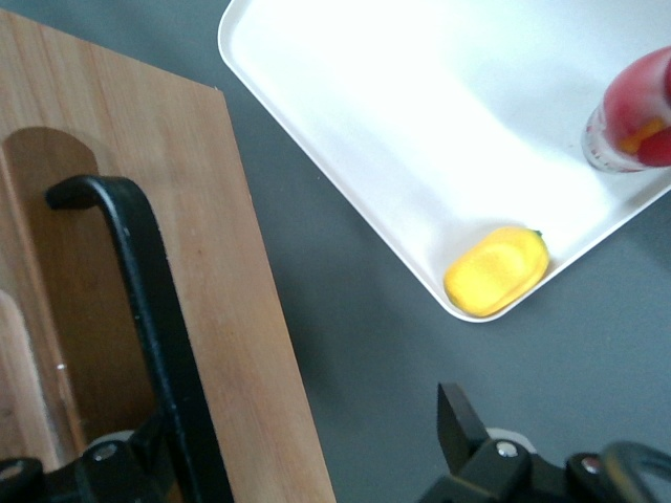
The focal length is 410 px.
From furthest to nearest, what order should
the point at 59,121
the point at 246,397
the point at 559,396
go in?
the point at 559,396 → the point at 246,397 → the point at 59,121

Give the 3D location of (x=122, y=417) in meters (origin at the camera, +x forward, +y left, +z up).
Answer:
(0.135, 0.073, -0.056)

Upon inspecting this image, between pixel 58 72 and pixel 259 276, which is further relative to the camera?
pixel 259 276

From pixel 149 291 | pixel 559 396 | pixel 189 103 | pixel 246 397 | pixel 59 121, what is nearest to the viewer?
pixel 149 291

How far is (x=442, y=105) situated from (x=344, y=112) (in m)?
0.090

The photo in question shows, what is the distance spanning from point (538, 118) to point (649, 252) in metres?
0.127

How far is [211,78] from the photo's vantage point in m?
0.429

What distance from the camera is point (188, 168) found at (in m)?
0.195

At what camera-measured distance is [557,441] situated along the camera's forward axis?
334 mm

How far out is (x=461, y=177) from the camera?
338 millimetres

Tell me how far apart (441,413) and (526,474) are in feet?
0.142

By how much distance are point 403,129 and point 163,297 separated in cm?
28.7

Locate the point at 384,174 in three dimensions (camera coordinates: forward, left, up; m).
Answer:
(0.365, -0.040, 0.070)

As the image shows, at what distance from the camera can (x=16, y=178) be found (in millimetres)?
129

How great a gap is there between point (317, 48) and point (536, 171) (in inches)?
8.87

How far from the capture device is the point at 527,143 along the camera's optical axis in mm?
315

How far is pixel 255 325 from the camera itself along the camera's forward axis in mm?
203

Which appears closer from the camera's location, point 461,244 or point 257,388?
point 257,388

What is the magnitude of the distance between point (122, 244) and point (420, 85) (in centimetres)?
29.9

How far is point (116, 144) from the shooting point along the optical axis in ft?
0.541

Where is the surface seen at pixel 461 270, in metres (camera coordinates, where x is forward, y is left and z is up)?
(0.310, -0.093, -0.015)

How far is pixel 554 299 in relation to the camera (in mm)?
321

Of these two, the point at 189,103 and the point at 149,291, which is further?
the point at 189,103
